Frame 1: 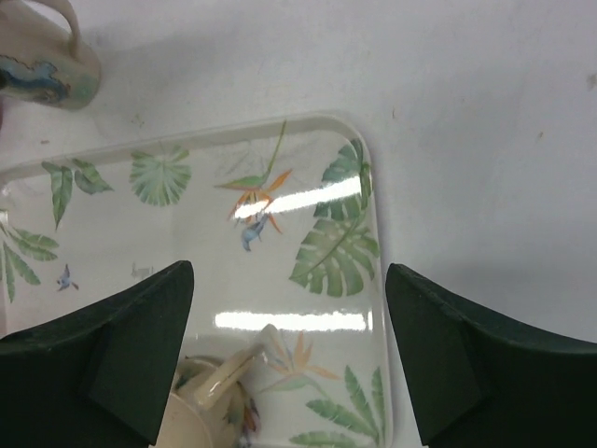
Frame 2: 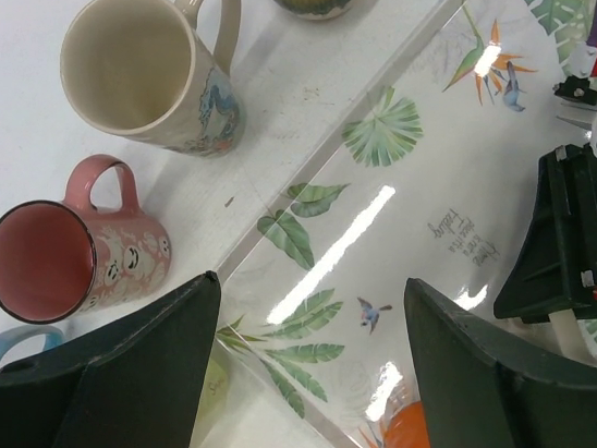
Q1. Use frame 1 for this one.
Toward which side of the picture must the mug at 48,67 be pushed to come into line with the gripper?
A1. right

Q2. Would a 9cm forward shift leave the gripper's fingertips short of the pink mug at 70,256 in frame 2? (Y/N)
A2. Y

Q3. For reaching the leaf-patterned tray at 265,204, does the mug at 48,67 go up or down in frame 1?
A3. down

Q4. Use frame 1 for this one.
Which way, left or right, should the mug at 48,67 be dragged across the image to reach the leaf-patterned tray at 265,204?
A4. right

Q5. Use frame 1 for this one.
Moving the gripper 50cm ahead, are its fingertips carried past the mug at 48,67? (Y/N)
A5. Y

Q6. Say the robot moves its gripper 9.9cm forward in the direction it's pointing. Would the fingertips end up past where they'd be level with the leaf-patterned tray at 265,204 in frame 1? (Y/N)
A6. N

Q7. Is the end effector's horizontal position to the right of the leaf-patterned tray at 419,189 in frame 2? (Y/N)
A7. N

